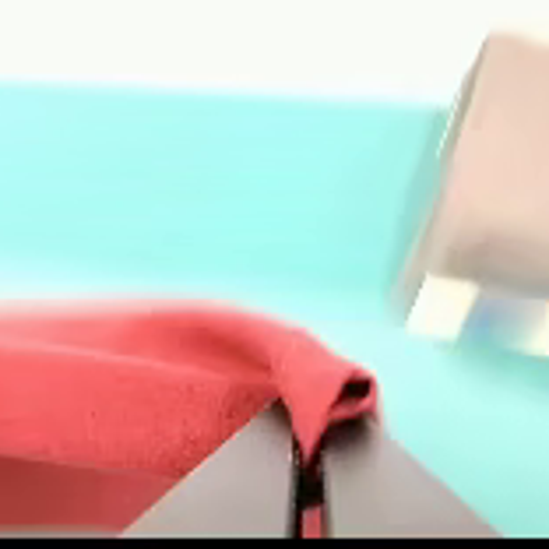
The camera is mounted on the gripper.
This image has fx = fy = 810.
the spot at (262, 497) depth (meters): 0.116
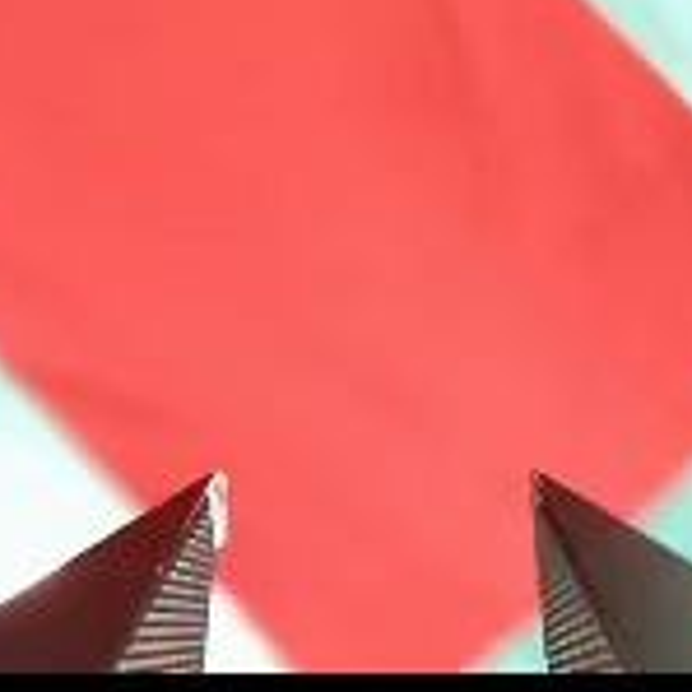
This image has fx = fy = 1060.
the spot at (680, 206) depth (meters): 0.337
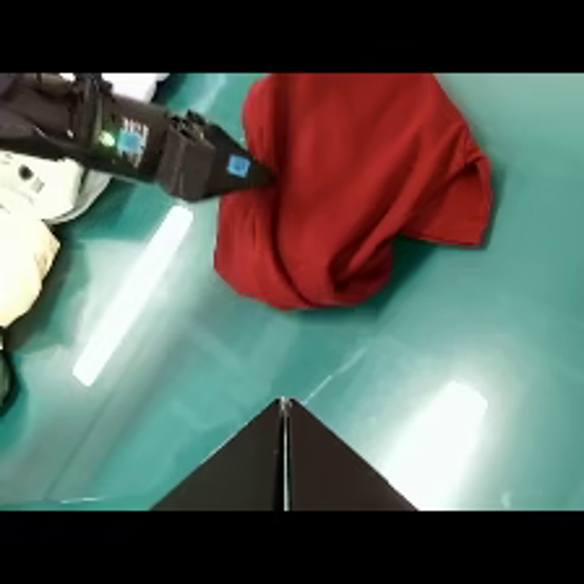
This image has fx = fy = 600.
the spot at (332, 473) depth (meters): 0.118
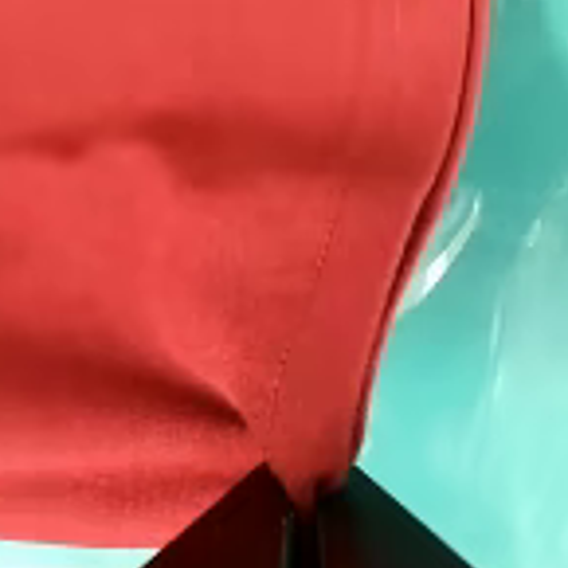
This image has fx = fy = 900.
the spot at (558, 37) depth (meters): 0.193
